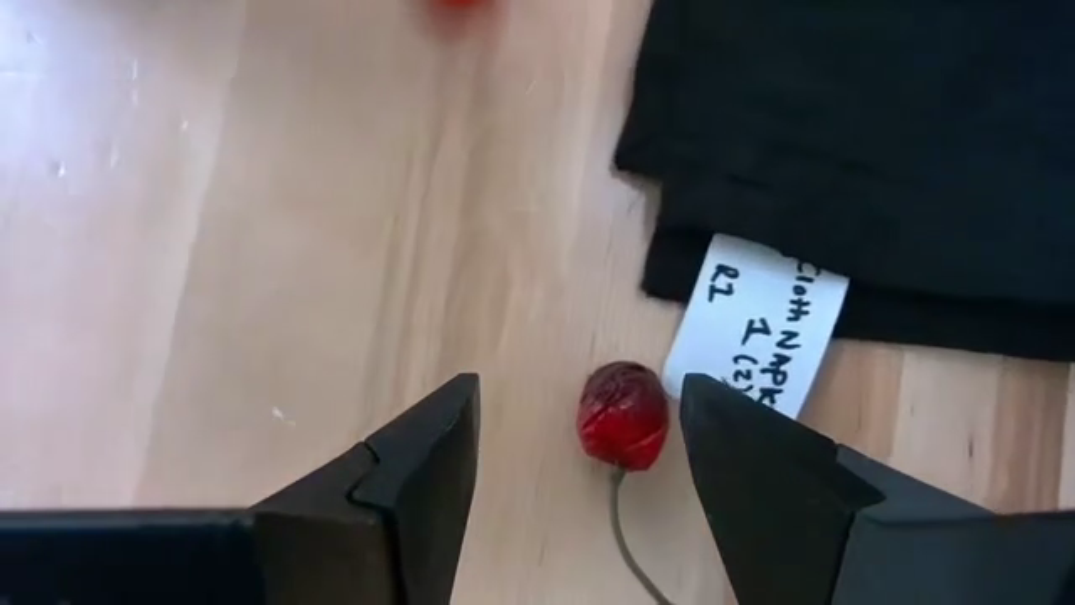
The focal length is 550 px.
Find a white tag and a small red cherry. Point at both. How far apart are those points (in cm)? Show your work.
White tag: pixel (766, 299), depth ≈ 13.3 cm
Small red cherry: pixel (625, 402), depth ≈ 12.0 cm
Gap in the image plane ≈ 4.3 cm
Depth gap = 13.3 − 12.0 = 1.3 cm
Total distance = √(gap in the image plane² + depth gap²) = √(4.3² + 1.3²) = 4.5 cm
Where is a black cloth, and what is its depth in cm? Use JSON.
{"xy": [849, 131], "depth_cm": 13.4}
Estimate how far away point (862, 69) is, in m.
0.136
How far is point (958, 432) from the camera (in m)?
0.137
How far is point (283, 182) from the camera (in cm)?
13.5
